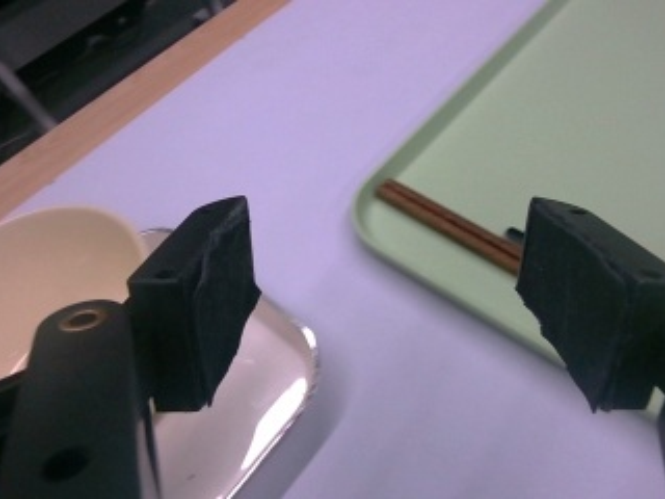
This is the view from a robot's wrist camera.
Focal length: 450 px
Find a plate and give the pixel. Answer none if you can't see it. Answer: column 260, row 400
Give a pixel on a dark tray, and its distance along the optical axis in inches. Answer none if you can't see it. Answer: none
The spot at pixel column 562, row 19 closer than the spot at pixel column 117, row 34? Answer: yes
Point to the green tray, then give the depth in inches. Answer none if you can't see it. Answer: column 408, row 254, 9.4 in
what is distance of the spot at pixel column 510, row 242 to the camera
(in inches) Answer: about 8.8 in
